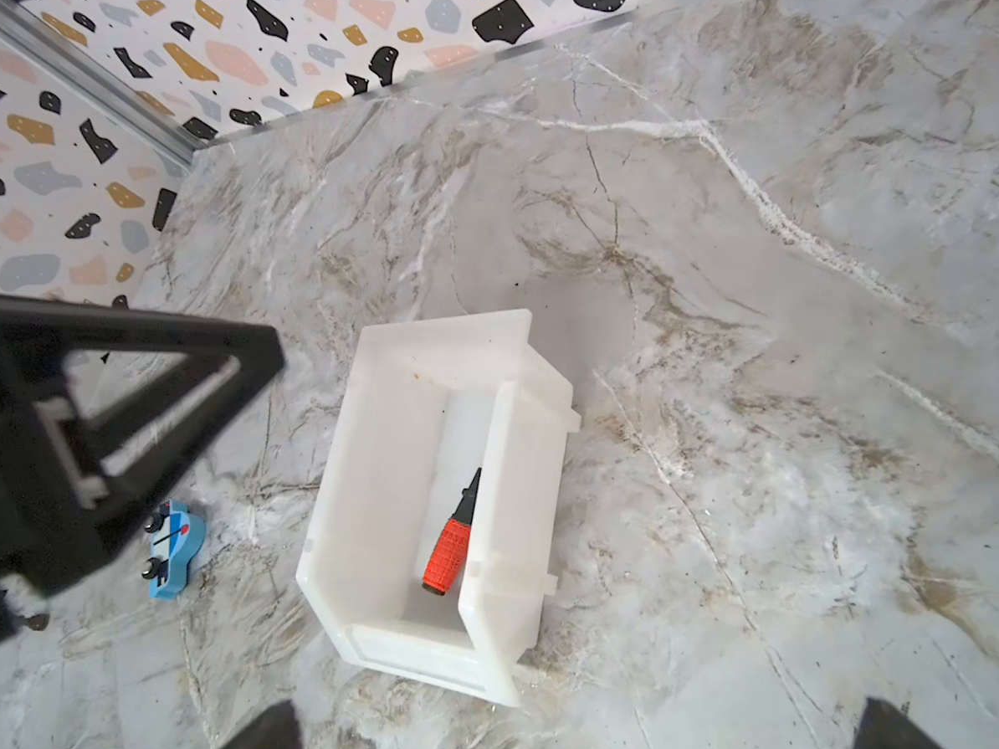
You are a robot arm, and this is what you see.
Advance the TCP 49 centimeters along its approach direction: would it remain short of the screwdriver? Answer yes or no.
No.
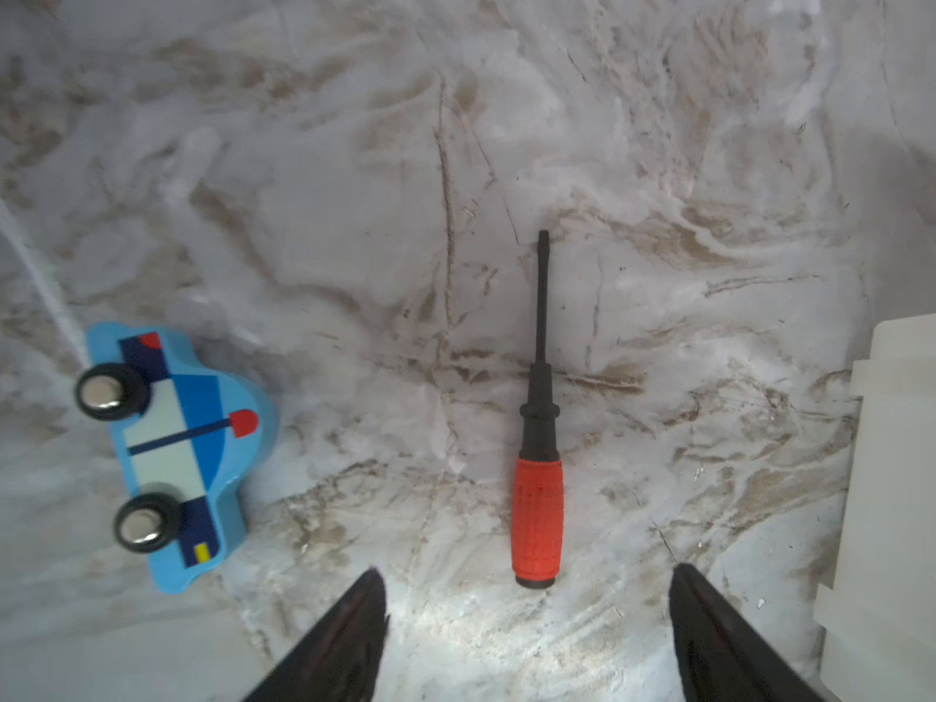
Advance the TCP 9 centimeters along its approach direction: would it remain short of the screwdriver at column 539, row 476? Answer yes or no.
No.
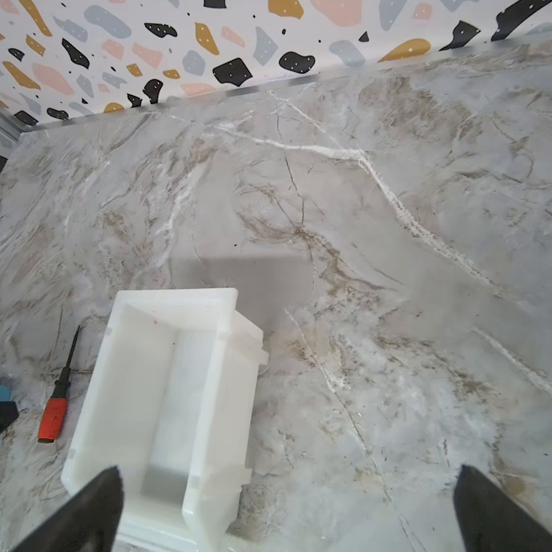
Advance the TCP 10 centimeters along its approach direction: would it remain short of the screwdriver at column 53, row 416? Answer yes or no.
Yes.
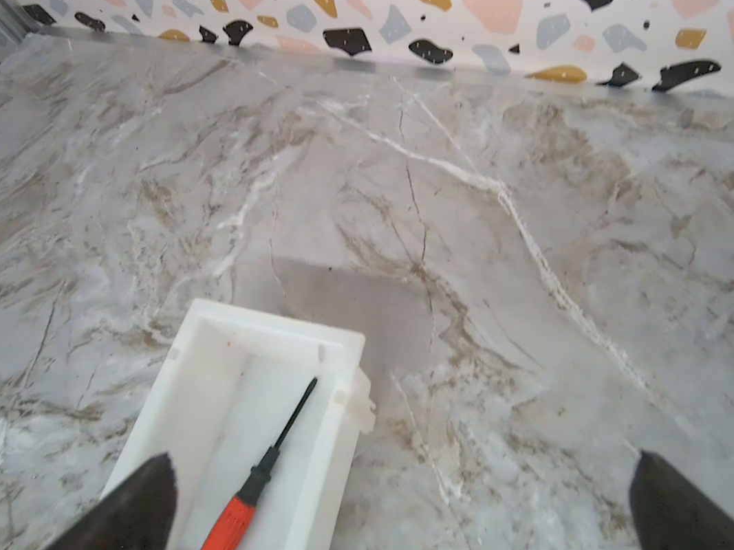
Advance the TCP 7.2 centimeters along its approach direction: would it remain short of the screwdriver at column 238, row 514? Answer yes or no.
Yes.
